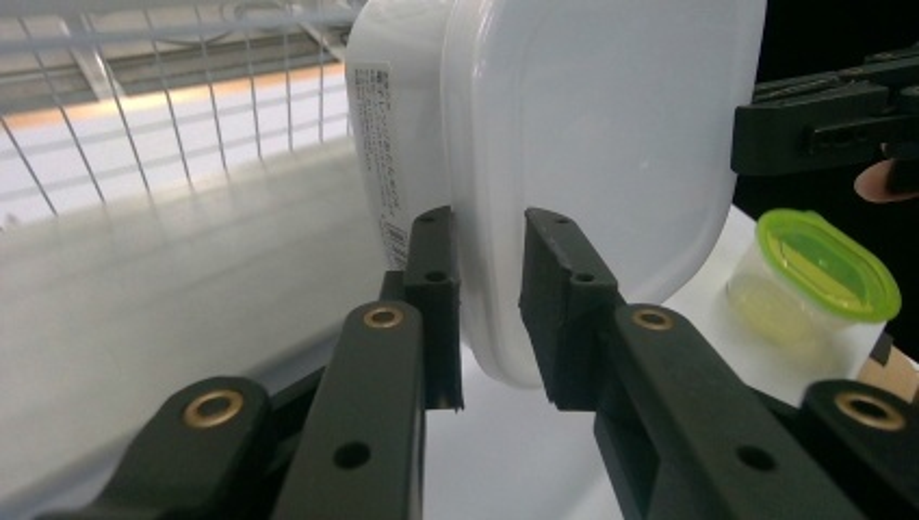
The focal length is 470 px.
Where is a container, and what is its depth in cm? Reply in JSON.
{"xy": [811, 287], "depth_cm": 33.1}
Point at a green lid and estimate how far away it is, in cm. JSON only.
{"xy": [829, 265], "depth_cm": 36.5}
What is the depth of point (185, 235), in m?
0.286
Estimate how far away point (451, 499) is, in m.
0.238
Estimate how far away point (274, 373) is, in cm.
25.8
